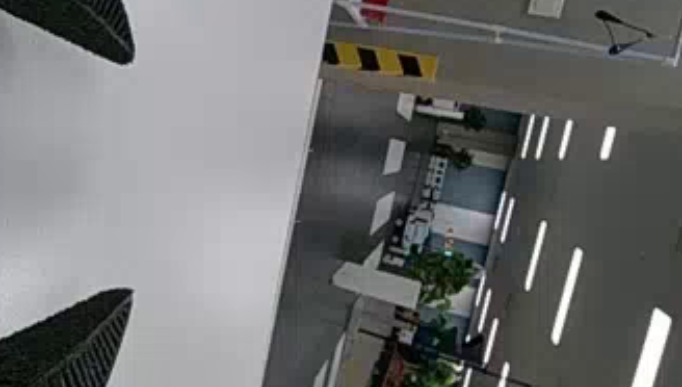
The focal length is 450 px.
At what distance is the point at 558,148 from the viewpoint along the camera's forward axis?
8.196 metres

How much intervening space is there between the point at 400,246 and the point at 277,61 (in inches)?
350.59

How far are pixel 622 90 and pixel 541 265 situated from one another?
6.488 m

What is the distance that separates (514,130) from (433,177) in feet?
8.647

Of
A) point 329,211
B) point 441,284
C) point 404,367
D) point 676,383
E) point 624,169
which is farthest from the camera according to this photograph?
point 404,367

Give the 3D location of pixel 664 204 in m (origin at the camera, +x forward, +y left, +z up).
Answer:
(3.948, -2.711, -0.091)

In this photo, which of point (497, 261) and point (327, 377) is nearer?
point (327, 377)

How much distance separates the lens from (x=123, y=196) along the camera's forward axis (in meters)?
0.233

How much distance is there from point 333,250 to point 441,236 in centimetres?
967.4

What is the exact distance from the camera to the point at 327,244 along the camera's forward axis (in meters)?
4.339

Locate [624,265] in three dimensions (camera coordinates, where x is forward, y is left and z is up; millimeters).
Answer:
(4456, -2683, -676)

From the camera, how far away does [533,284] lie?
785.6 centimetres

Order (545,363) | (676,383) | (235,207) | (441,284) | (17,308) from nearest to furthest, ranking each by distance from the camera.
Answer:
(17,308) < (235,207) < (676,383) < (545,363) < (441,284)

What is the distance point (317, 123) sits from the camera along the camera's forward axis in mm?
3282

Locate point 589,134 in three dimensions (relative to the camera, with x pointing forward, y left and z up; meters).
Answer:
(6.562, -3.510, 0.849)

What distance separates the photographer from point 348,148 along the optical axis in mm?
4290

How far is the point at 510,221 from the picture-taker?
1113.1 centimetres

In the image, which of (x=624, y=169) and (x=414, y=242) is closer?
(x=624, y=169)

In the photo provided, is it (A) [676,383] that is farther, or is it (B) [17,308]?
(A) [676,383]

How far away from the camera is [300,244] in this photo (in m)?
3.526

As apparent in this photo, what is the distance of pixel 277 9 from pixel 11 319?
27.8cm

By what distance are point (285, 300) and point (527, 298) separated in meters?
5.880

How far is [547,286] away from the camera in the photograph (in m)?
6.962
